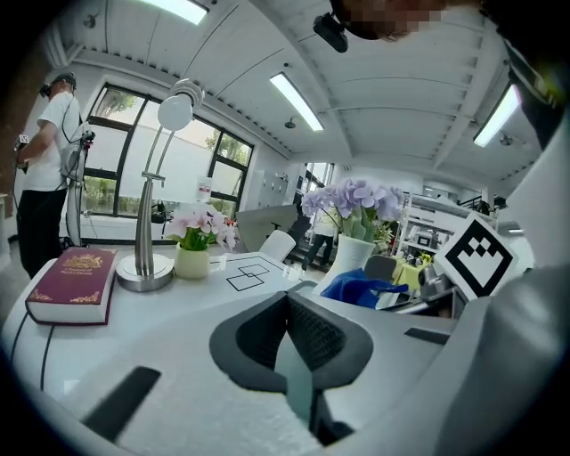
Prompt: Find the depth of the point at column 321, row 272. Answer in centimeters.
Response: 250.4 centimeters

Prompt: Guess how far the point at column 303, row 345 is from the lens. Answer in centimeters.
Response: 7.8 centimeters

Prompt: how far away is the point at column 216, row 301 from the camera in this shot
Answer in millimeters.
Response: 261 millimeters

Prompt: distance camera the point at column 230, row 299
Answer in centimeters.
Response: 28.1 centimeters

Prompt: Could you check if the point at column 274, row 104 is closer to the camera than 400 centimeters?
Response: yes

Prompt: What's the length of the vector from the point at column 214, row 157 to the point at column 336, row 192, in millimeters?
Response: 3137 millimeters

